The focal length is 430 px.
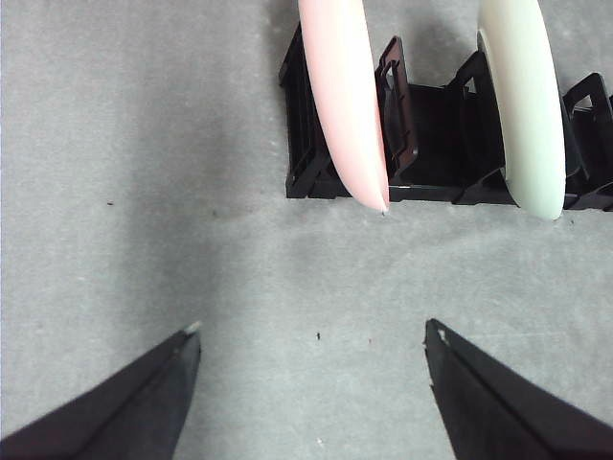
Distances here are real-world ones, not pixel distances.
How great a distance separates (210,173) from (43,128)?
120 millimetres

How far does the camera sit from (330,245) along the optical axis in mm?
355

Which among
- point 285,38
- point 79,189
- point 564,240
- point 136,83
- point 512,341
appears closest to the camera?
point 79,189

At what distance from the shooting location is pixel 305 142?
32.4 centimetres

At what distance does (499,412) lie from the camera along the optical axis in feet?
0.267

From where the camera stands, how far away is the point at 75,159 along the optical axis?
1.032ft

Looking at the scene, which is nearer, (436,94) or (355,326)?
(355,326)

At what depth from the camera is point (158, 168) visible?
1.086 ft

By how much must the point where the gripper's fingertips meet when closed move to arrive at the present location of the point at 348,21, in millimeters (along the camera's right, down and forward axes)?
(18, -142, 112)

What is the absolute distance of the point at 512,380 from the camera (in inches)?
3.44

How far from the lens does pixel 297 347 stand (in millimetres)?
322

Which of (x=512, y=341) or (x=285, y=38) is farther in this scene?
(x=285, y=38)

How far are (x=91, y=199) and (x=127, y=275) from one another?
2.39 inches

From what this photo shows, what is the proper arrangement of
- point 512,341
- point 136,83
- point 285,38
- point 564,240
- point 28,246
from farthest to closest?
point 564,240, point 285,38, point 512,341, point 136,83, point 28,246

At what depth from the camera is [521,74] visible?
0.878 feet

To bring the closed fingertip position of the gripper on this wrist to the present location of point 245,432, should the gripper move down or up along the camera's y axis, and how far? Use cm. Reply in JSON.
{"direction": "down", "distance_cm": 10.7}

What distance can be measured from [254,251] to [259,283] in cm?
2.5

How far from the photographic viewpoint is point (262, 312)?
1.056ft

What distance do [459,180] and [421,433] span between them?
21.4 cm

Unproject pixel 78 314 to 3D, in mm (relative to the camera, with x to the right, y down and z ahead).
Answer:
(-154, 55, 285)

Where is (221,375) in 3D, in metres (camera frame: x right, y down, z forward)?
(-0.063, 0.100, 0.301)

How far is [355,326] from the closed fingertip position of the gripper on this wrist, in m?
0.224

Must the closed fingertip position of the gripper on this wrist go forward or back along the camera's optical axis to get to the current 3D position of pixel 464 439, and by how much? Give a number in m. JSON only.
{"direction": "back", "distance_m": 0.025}

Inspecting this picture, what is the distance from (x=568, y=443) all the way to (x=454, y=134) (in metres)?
0.374

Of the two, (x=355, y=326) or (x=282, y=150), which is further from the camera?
(x=282, y=150)

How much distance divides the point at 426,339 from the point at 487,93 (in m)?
0.294

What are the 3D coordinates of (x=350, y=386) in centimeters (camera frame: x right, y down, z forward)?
(2.7, 11.7, 32.6)
